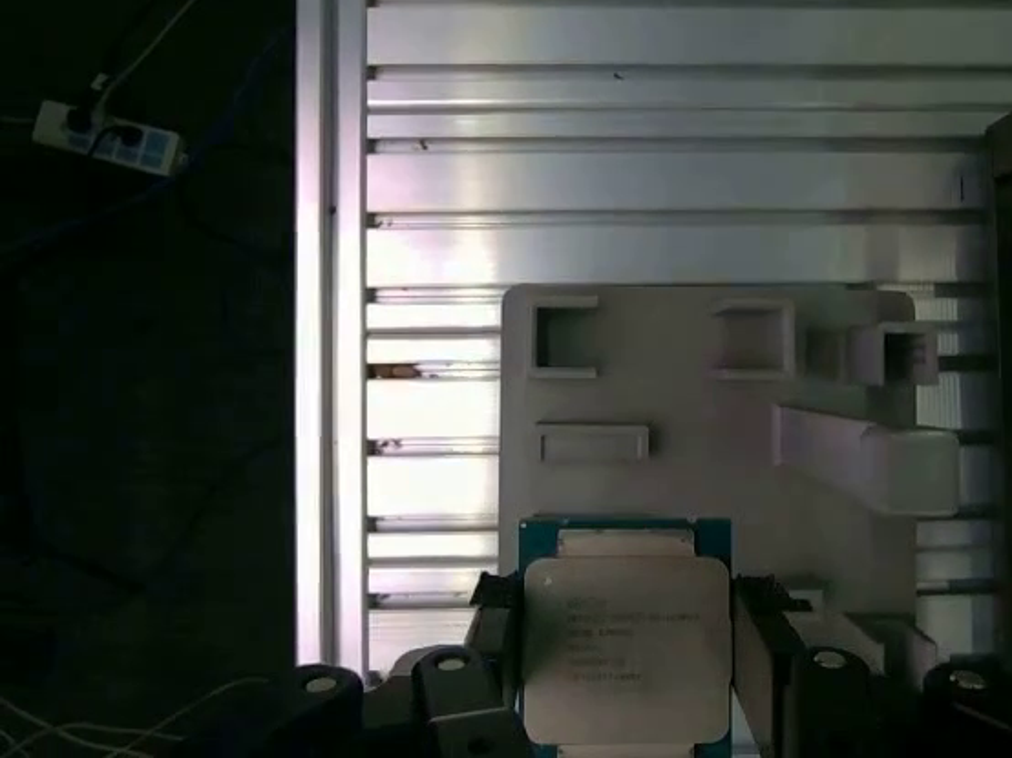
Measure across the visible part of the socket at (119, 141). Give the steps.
True size ≈ 23.8 cm
Endpoints: (37, 121), (179, 156)
Size in pixels = √((179 - 37)² + (156 - 121)²) = 146 px
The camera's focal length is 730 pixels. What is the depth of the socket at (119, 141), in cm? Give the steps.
Distance from the camera = focal length · true size / size in pixels = 730 · 23.8 / 146 = 119.0 cm
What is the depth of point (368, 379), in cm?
37.9
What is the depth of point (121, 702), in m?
1.160
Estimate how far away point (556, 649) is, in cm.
14.2
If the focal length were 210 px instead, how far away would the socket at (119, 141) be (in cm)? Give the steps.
Distance from the camera = focal length · true size / size in pixels = 210 · 23.8 / 146 = 34.2 cm
